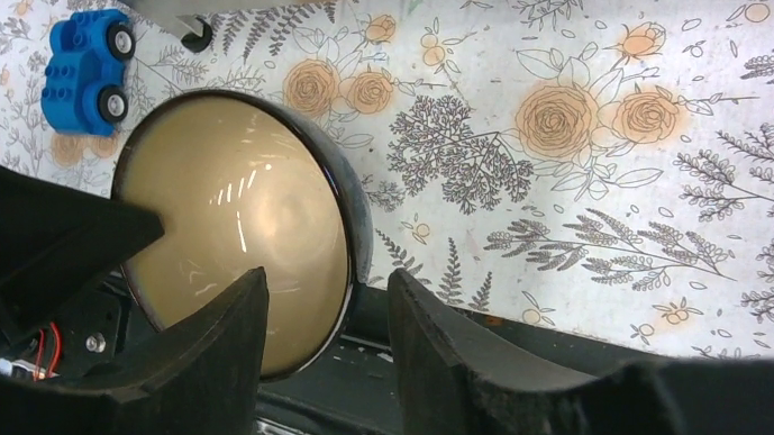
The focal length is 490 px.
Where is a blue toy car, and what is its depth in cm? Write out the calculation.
Position in the image: (84, 106)
Edges: (81, 134), (95, 11)
Size in the image = √((95 − 81)² + (134 − 11)²) = 124 px
True size ≈ 9.4 cm
Depth = focal length × true size ÷ size in the image = 490 × 9.4 ÷ 124 = 37.1 cm
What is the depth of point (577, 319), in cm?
24.4
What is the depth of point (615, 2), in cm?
24.9
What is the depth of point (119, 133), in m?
0.370
